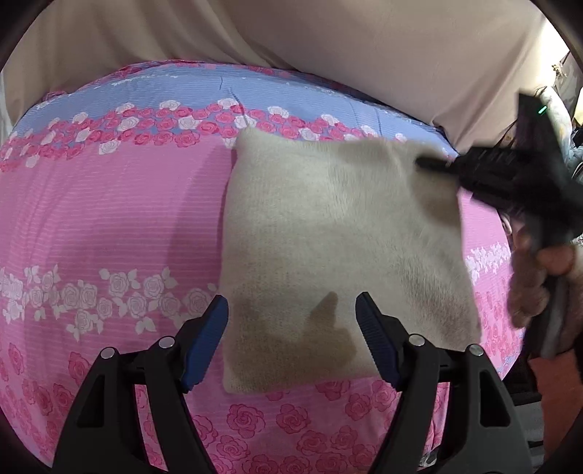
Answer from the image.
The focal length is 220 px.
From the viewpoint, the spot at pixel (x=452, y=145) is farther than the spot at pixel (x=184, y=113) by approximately 25.2 cm.
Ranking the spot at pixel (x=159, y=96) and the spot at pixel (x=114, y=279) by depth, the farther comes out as the spot at pixel (x=159, y=96).
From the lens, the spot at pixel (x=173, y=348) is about 7.0 cm away.
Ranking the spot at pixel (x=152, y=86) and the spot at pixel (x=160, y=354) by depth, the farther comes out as the spot at pixel (x=152, y=86).
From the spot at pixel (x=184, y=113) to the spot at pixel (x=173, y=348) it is 33.4 cm.
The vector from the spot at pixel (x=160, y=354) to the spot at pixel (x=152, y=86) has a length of 45.0 cm.
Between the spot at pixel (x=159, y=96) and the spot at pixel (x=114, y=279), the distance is 32.3 cm.
